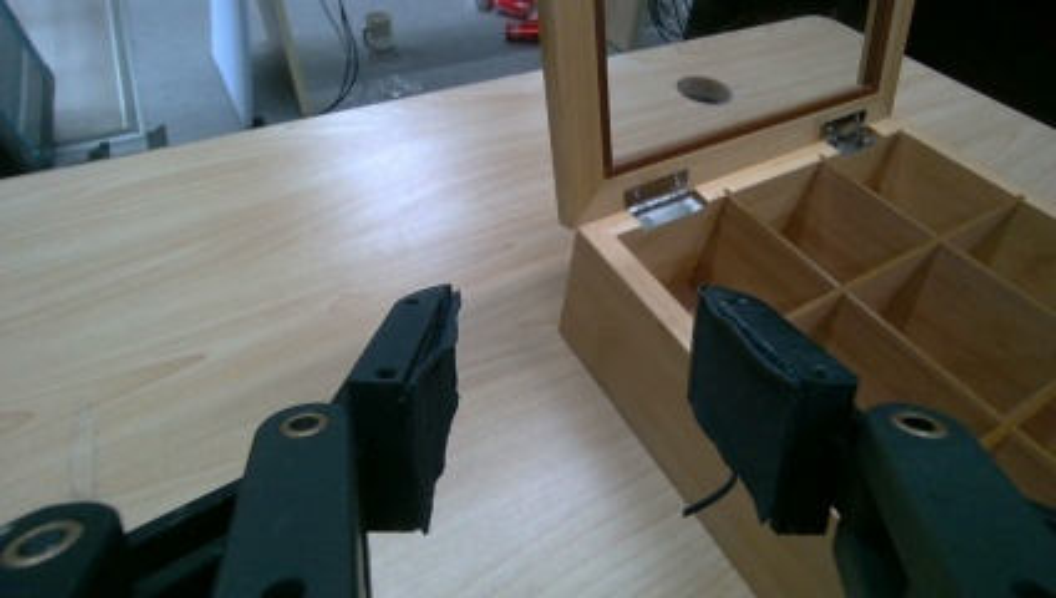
Q1. How wide do my fingers need to spread to hold the hinge at pixel column 661, row 200? Answer in millimeters.
A1. Approximately 20 mm

Q2. Estimate the distance between the camera and the hinge at pixel column 661, row 200. Answer in millimeters.
A2. Approximately 252 mm

